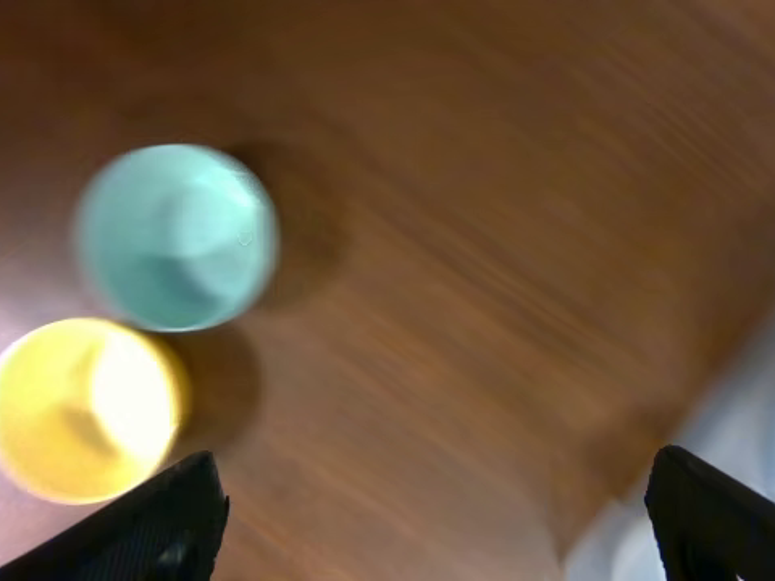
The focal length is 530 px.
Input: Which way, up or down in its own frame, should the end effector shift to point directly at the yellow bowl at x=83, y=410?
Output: In gripper coordinates, pointing straight at the yellow bowl at x=83, y=410 requires the gripper to move down.
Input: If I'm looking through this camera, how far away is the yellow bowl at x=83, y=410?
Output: Its depth is about 37.8 cm.
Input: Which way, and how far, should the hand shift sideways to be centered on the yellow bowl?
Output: Roughly 26.1 cm to the left for the yellow bowl.
